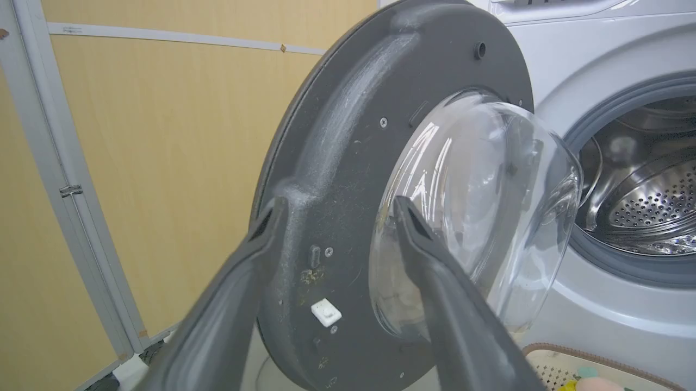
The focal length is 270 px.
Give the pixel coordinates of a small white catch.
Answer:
(327, 313)

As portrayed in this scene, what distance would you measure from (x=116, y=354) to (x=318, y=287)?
730 mm

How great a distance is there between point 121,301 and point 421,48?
76.7cm

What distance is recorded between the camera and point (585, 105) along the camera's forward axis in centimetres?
41.3

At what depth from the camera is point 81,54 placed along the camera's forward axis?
0.420 m

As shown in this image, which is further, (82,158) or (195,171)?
(195,171)

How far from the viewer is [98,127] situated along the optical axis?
46.6 cm

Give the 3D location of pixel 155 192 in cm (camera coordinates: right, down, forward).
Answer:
(-43.3, 0.8, 59.6)

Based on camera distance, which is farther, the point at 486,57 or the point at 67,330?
the point at 67,330

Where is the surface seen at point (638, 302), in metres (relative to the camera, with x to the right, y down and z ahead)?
(0.518, 0.203, 0.439)

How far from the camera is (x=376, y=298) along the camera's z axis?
23.5cm

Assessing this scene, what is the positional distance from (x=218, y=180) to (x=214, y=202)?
0.064 metres

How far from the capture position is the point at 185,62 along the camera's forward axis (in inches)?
21.66

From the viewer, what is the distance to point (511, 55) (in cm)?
29.7

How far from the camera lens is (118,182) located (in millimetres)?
520

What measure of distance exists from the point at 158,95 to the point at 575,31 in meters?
0.745

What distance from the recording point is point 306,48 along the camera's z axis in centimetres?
78.0

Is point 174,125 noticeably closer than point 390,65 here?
No
